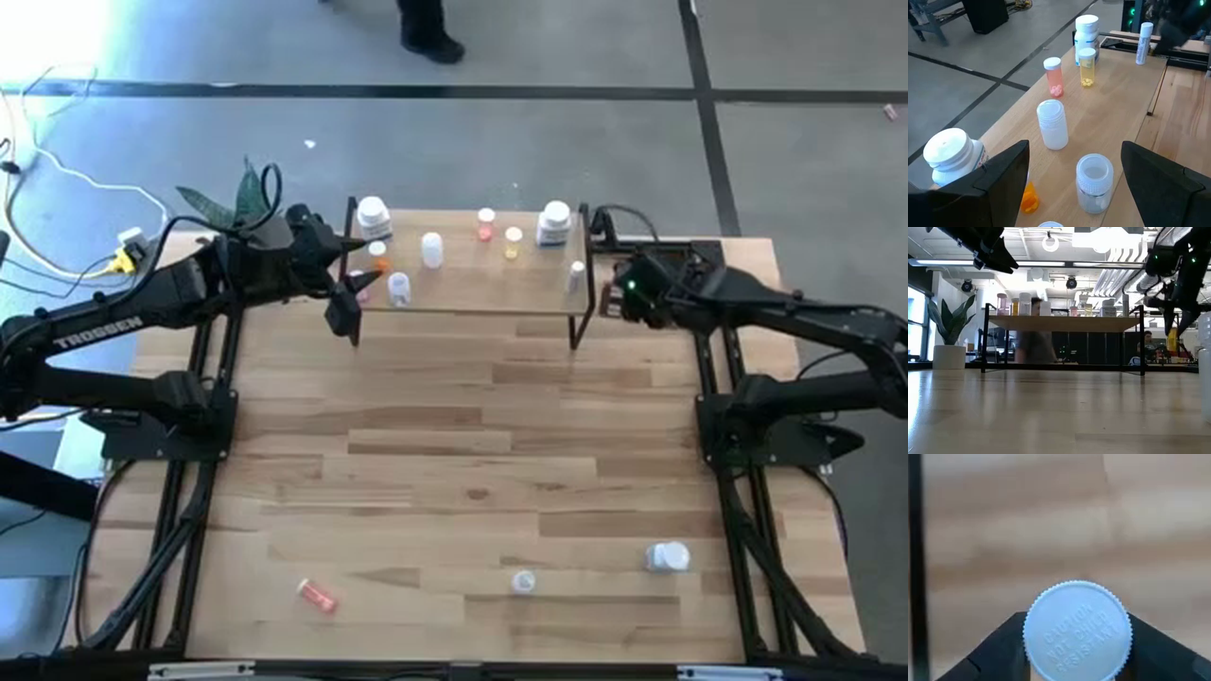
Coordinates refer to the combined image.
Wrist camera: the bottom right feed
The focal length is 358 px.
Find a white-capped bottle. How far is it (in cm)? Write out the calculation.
Pixel: (1077, 636)
Edge pixels: (1022, 632), (1131, 637)
Size in pixels = √((1131 - 1022)² + (637 - 632)²) = 109 px
Actual size ≈ 2.6 cm
Depth = focal length · actual size / size in pixels = 358 · 2.6 / 109 = 8.5 cm
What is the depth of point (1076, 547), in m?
0.226
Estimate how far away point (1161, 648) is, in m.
0.079
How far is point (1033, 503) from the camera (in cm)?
23.3
